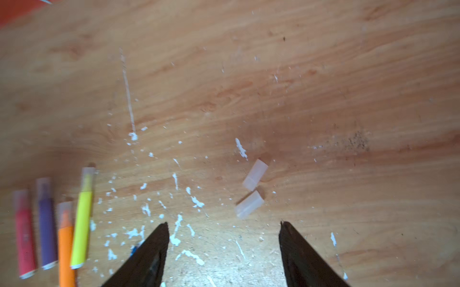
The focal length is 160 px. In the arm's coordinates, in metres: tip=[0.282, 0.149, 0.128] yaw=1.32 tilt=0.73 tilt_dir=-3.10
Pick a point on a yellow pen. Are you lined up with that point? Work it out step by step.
Yellow pen: pixel (85, 198)
Going straight down, the gripper lands at: (248, 204)
Gap right in the picture ≈ -0.252 m
Gap up in the picture ≈ -0.002 m
Picture right, in the arm's axes = (cos(yaw), sin(yaw)) = (cos(1.32), sin(1.32)) = (0.248, 0.969)
Picture up, in the arm's axes = (-sin(yaw), cos(yaw)) = (-0.969, 0.248)
Move = gap right × picture right + gap up × picture up = -0.252 × (0.248, 0.969) + (-0.002) × (-0.969, 0.248) = (-0.061, -0.245) m
Target = tip + move = (0.282, 0.149) + (-0.061, -0.245) = (0.221, -0.096) m
Length of the move = √((-0.061)² + (-0.245)²) = 0.252 m
Lined up (within 0.02 m)? 0.252 ≥ 0.02, so no
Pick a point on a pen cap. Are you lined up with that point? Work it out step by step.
Pen cap: pixel (64, 207)
Going straight down, the gripper lands at: (248, 204)
Gap right in the picture ≈ -0.296 m
Gap up in the picture ≈ -0.017 m
Picture right, in the arm's axes = (cos(yaw), sin(yaw)) = (cos(1.32), sin(1.32)) = (0.248, 0.969)
Picture up, in the arm's axes = (-sin(yaw), cos(yaw)) = (-0.969, 0.248)
Move = gap right × picture right + gap up × picture up = -0.296 × (0.248, 0.969) + (-0.017) × (-0.969, 0.248) = (-0.057, -0.291) m
Target = tip + move = (0.282, 0.149) + (-0.057, -0.291) = (0.225, -0.142) m
Length of the move = √((-0.057)² + (-0.291)²) = 0.297 m
Lined up (within 0.02 m)? 0.297 ≥ 0.02, so no
